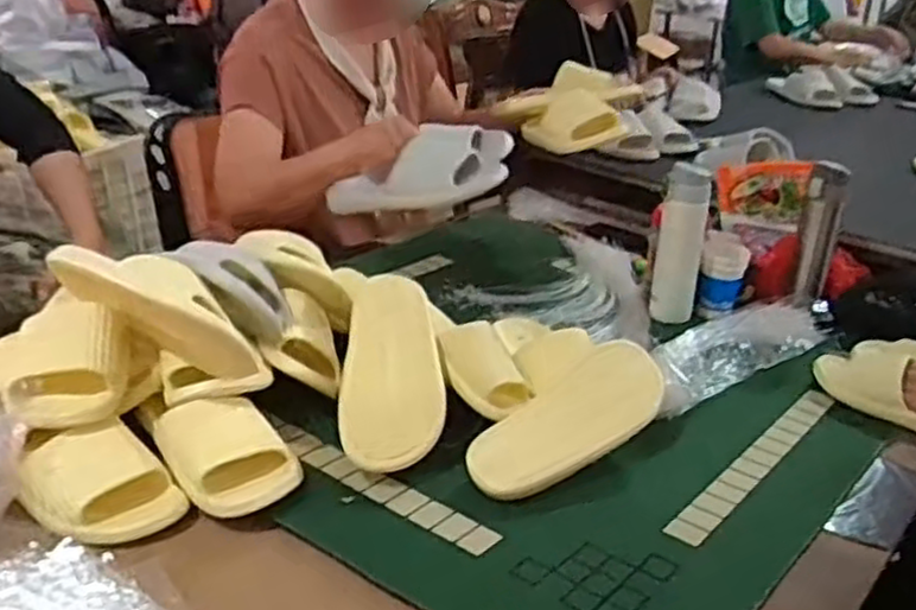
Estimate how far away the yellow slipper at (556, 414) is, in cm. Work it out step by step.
Opposite edges: (482, 492), (654, 359)
True size across the line of sight ≈ 23.7 cm
Apparent size = √((654 - 482)² + (492 - 359)²) = 217 px
Focal length ≈ 850 px
Depth = focal length · true size / apparent size = 850 · 23.7 / 217 = 92.8 cm
